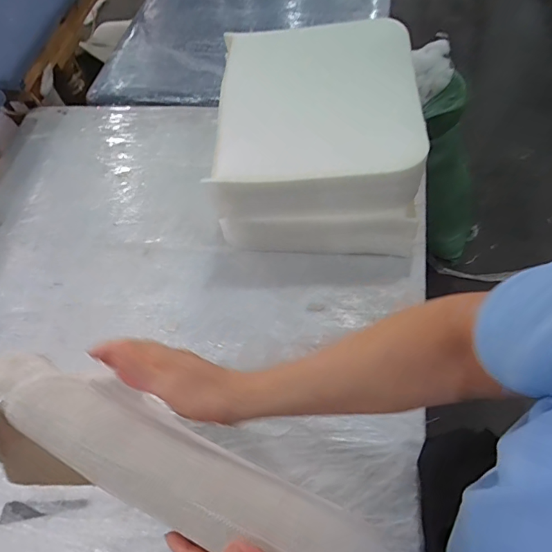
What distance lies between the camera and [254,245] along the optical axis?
94.4cm

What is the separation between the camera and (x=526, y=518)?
0.24 meters

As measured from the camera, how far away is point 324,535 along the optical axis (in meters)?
0.33

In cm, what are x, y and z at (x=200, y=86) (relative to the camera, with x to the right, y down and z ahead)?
(-22.9, -57.2, 131.3)

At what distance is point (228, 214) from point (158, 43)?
905 mm

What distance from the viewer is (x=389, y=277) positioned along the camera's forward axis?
3.121ft

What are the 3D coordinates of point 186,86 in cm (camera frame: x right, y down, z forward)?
(-27.1, -57.4, 131.5)

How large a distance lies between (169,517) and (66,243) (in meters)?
0.93

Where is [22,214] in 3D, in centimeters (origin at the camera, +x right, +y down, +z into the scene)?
(-70.8, -17.3, 121.3)

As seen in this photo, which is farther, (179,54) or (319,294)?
(179,54)

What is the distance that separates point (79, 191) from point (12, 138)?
30.8cm

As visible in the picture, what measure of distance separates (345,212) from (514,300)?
0.51 meters

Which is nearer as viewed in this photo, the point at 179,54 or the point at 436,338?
the point at 436,338

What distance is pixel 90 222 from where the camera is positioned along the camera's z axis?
1129 millimetres

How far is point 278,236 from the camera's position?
922mm

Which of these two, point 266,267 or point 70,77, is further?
point 70,77

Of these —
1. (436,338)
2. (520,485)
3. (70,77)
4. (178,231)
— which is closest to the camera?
(520,485)

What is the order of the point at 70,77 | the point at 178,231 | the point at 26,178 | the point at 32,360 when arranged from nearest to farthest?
the point at 32,360
the point at 178,231
the point at 26,178
the point at 70,77

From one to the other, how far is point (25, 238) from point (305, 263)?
2.495ft

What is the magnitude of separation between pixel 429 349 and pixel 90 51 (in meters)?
2.62

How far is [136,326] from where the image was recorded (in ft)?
3.06

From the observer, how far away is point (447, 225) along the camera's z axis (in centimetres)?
154.1

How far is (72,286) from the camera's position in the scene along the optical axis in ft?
3.31
